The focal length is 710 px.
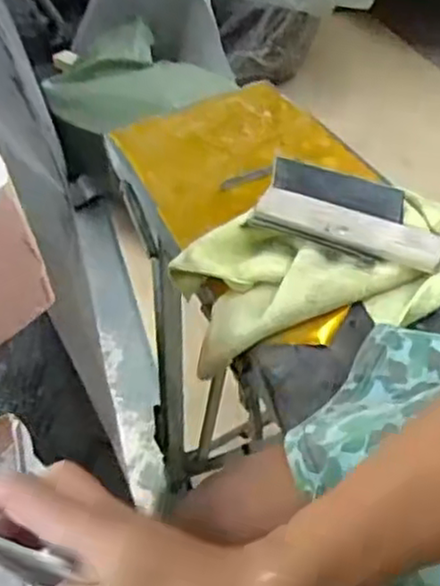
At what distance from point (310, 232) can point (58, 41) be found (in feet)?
7.127

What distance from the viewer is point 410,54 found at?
7.498 feet

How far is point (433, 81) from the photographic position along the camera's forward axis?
2.230m

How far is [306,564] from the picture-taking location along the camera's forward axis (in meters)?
0.290

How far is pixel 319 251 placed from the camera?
678mm

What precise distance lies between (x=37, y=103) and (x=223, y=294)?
123.6cm

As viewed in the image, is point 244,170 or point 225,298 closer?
point 225,298

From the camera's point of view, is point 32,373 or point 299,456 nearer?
point 299,456

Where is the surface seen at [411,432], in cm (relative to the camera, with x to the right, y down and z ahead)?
(8.5, 6.2, 30.5)

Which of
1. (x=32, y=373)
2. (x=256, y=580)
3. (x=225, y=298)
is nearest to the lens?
(x=256, y=580)

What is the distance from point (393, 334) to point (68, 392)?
556mm

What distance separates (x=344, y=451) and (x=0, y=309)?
31.3 cm

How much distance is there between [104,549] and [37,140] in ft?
4.698

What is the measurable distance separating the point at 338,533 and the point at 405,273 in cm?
39.3

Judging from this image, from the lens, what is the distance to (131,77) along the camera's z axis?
2072 mm

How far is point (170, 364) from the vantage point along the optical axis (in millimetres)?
1089

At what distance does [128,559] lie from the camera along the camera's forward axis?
30.4cm

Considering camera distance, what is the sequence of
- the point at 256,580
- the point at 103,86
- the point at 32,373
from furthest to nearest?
the point at 103,86, the point at 32,373, the point at 256,580

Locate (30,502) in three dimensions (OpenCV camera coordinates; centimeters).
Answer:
(-8.5, 9.5, 32.2)

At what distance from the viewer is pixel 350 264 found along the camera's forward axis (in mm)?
657

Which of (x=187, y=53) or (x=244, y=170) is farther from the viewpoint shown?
(x=187, y=53)

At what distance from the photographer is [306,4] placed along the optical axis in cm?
225.4

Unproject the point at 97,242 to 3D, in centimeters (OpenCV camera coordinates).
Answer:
(-33.1, -13.8, 195.6)
